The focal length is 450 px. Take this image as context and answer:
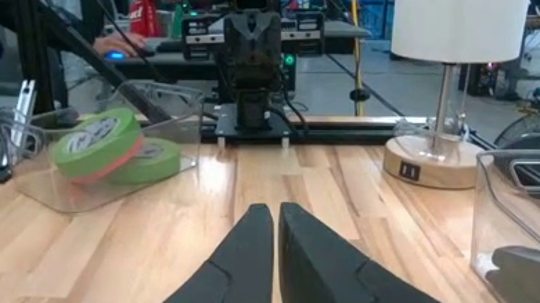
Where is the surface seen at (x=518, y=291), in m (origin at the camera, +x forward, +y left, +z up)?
(0.390, -0.205, -0.116)

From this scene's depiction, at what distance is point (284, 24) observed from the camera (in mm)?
589

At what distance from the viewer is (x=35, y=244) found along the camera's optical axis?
1.464 ft

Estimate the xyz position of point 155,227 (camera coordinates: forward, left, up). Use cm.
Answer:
(49.1, 12.8, -8.5)

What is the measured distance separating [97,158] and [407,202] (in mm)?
386

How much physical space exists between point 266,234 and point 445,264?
1.341 ft

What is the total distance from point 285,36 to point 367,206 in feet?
0.796

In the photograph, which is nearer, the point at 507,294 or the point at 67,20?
the point at 507,294

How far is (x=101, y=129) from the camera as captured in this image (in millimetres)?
597

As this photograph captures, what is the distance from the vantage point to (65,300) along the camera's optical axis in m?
0.369

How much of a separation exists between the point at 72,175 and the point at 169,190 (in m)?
0.122

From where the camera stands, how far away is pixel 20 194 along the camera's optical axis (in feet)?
1.823

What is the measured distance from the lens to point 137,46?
4.381 feet

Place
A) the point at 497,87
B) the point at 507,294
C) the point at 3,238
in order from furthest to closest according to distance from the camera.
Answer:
the point at 497,87, the point at 3,238, the point at 507,294

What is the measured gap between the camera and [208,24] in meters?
0.589

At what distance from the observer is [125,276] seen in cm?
40.7

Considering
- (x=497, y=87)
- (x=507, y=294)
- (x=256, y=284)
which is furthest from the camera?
(x=497, y=87)

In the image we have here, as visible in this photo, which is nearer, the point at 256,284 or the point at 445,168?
the point at 256,284

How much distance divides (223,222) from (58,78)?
0.458 meters

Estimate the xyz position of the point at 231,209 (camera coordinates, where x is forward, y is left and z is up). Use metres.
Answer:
(0.537, 0.047, -0.070)

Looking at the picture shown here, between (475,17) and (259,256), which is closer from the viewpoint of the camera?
(259,256)

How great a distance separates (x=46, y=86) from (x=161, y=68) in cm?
55.6

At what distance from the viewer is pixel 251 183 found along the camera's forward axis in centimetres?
61.5
